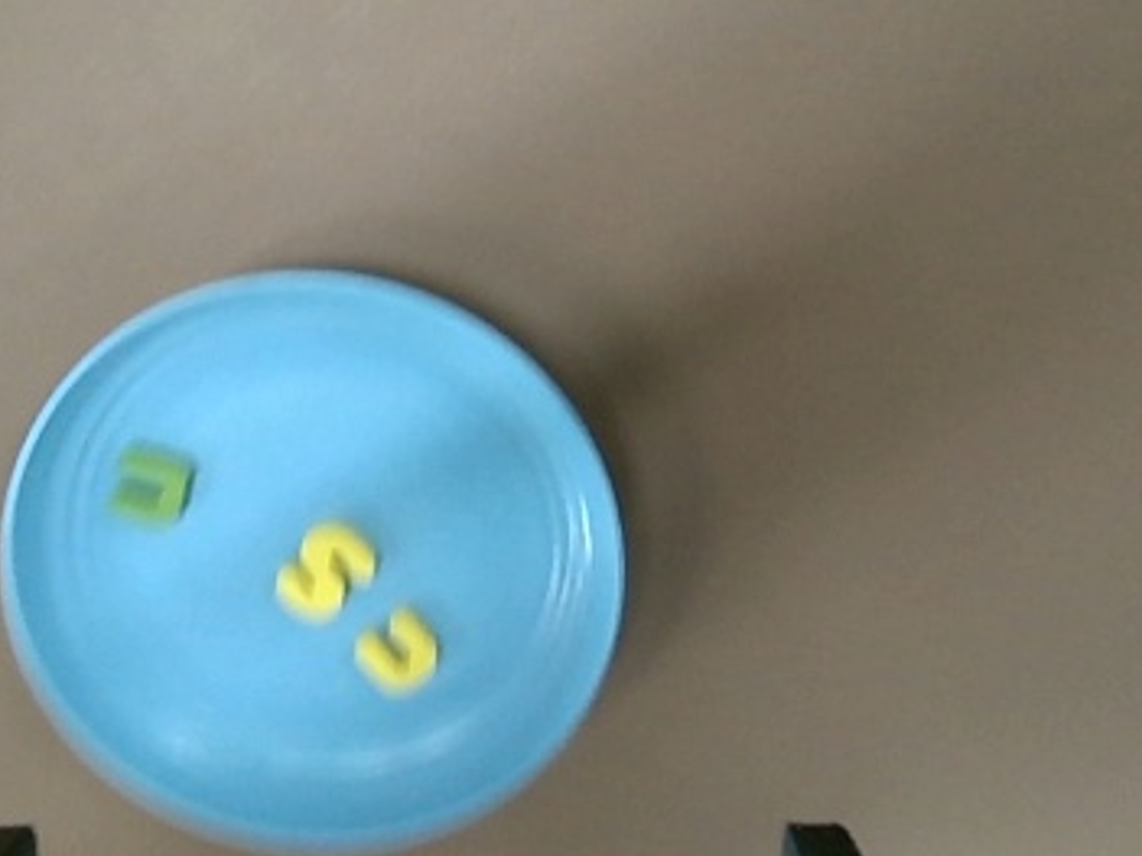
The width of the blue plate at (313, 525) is 19.7 cm.
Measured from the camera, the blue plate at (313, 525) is 41.5 cm away.
